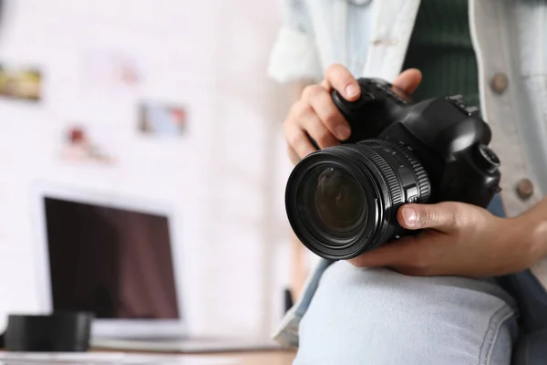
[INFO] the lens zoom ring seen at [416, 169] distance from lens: 82cm
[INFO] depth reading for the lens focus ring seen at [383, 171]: 78cm
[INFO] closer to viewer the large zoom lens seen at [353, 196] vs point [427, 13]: The large zoom lens seen at [353, 196]
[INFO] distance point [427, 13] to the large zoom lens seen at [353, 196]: 32cm
